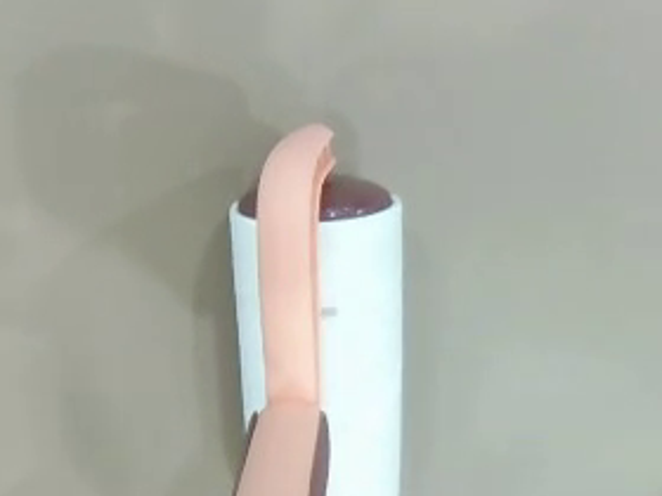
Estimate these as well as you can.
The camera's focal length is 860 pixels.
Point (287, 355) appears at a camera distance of 187 millimetres.
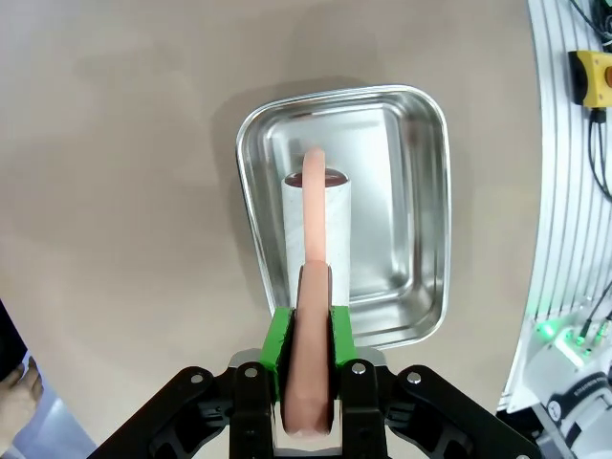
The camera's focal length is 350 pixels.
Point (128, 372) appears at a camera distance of 332 millimetres.
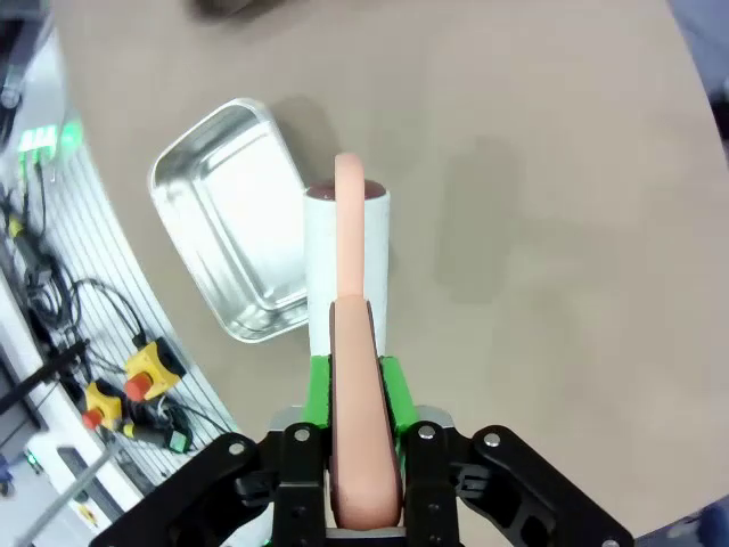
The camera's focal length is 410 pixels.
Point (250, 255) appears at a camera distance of 383 millimetres.
